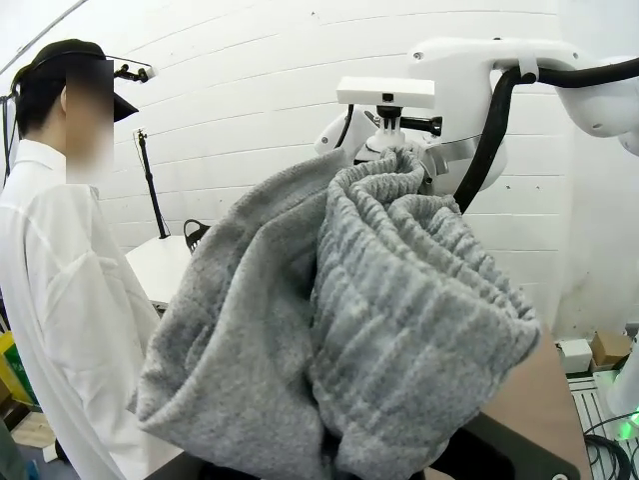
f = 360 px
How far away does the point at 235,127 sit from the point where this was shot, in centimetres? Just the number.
177.9
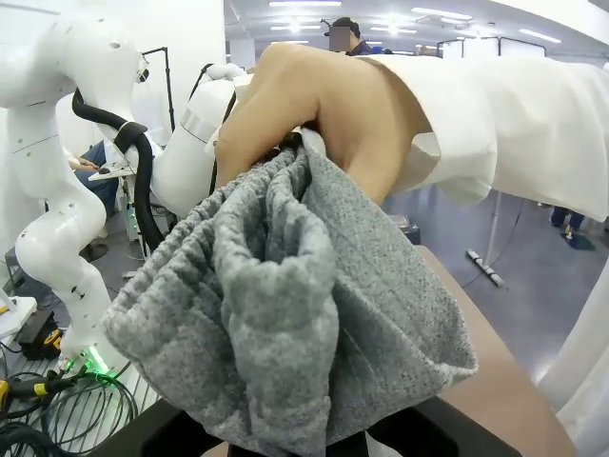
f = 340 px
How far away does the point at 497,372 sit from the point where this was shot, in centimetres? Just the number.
47.3
